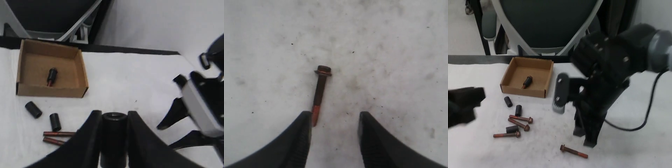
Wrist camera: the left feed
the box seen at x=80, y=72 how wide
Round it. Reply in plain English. Looks like 16 cm.
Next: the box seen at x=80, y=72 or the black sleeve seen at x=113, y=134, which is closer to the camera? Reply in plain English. The black sleeve, by the look of it.
